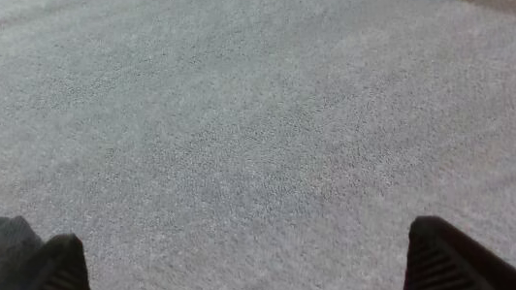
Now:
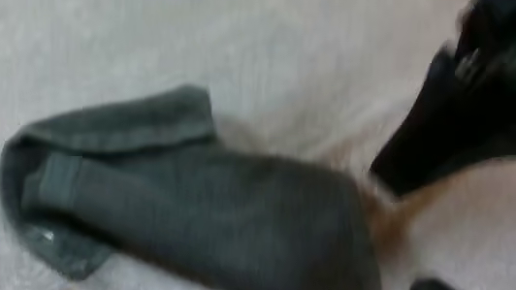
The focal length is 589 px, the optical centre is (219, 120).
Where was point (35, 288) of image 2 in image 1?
[247, 232]
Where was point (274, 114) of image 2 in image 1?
out of view
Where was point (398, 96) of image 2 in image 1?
out of view
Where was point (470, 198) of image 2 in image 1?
out of view
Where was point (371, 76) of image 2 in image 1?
out of view
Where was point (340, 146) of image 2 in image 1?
out of view
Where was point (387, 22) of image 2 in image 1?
out of view
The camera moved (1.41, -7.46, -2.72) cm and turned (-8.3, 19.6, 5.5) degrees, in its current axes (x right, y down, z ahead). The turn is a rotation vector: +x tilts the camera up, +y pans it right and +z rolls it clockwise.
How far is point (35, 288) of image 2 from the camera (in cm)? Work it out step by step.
Match in image 1: (247, 232)
Lens distortion: small
Corrected for the turn = (247, 232) rotated by (8.3, -19.6, -5.5) degrees = (49, 154)
Shift in y = 154 − 288 = -134 px
Pixels from centre = 154 − 120 = 34 px
Depth = (focal length × move down − pixels from centre × move ahead) / shift = (589 × (-7.46) − 34 × (-2.72)) / (-134) = (-4393.94 − (-92.48)) / (-134) = -4301.46 / (-134) = 32.1 cm
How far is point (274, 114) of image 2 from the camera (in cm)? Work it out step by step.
Match in image 1: out of view, so can't triangulate
Estimated depth ≈ 40.4 cm
